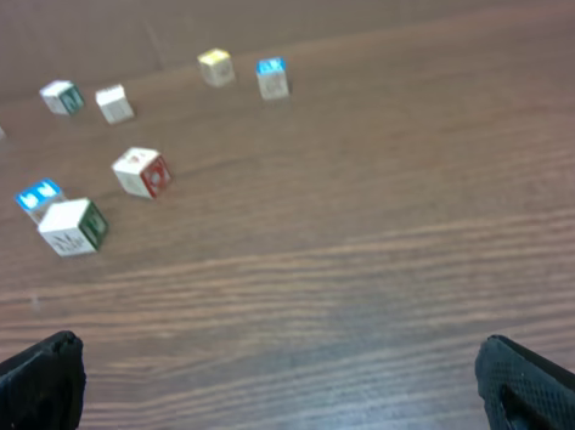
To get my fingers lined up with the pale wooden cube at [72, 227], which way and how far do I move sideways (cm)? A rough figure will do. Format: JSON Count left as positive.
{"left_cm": 16}
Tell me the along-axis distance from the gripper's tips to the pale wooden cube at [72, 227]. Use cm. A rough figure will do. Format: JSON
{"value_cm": 18}
